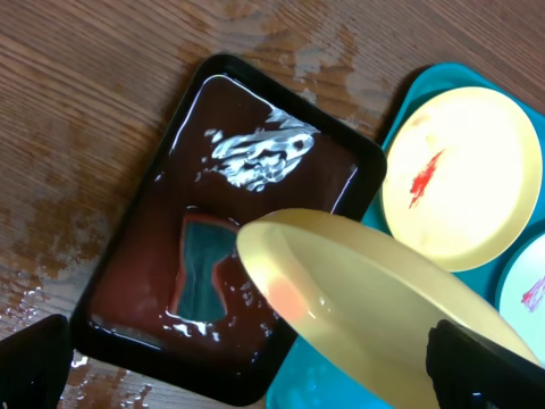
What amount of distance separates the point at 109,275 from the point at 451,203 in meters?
0.36

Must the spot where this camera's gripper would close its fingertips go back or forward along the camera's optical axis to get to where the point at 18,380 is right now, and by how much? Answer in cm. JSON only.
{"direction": "back", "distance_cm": 2.3}

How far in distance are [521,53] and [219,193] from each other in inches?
14.02

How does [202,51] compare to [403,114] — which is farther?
[403,114]

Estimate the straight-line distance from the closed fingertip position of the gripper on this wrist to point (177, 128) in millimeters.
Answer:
255

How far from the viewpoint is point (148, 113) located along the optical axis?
1.024ft

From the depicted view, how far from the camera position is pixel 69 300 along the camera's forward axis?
0.32 metres

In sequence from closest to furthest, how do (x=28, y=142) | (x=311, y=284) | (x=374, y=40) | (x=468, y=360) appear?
(x=468, y=360)
(x=311, y=284)
(x=28, y=142)
(x=374, y=40)

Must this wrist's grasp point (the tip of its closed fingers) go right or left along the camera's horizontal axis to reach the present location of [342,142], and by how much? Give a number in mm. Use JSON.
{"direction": "right", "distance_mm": 72}

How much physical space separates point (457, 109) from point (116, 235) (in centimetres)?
35.6

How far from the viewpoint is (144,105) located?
31.0 centimetres

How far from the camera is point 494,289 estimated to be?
44.9 cm

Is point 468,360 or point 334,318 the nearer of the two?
point 468,360

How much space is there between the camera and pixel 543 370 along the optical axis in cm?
6.9

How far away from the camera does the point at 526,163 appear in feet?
1.39

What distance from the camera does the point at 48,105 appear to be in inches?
11.41

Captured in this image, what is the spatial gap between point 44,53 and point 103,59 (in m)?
0.04

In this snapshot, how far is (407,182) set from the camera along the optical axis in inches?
15.33

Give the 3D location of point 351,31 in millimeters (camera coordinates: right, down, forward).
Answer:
(74, -163, 351)

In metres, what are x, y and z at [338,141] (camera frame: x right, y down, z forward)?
(0.063, -0.060, 0.358)

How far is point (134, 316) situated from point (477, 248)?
373 mm

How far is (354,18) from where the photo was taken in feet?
1.15

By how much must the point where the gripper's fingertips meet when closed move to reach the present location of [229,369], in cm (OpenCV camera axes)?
(-3.7, 13.3, 27.5)

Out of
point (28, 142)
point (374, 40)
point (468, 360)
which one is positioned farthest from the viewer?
point (374, 40)

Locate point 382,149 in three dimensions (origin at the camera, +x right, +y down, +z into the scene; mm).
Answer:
(99, -50, 342)

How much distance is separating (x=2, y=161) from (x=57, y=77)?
8.2 cm
